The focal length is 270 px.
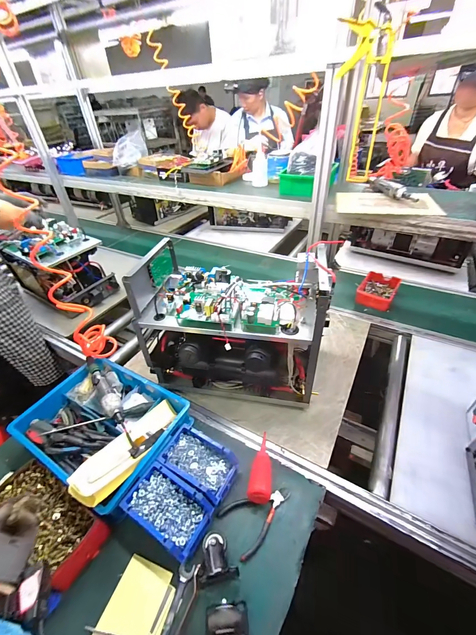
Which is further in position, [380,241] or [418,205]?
[380,241]

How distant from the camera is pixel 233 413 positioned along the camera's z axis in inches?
31.04

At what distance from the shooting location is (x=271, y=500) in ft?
1.943

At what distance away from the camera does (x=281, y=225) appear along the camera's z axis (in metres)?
1.766

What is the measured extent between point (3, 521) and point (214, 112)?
2.473 metres

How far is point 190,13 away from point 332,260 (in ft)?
4.800

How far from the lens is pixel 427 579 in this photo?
3.085 ft

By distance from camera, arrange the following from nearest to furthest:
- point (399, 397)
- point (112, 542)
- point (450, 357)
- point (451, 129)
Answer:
1. point (112, 542)
2. point (399, 397)
3. point (450, 357)
4. point (451, 129)

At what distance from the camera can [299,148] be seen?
38.99 inches

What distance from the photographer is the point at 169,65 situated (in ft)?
5.006

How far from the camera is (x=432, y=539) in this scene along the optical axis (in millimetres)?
558

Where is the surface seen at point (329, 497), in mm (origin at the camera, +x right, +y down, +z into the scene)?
(217, 426, 649)

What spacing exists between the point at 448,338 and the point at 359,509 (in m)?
0.708

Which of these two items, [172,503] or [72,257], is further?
[72,257]

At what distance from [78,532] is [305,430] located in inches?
21.67

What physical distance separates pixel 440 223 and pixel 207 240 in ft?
4.307

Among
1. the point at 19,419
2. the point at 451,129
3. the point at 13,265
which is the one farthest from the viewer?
the point at 451,129

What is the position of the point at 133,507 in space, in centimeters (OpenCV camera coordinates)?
(-20.6, 37.4, 53.9)

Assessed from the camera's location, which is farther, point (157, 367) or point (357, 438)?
point (357, 438)

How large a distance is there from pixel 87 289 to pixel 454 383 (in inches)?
54.56

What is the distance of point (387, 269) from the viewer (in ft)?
4.691

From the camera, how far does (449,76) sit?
54.91 inches

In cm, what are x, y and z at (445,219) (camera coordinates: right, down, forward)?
(60.2, -28.5, 79.6)
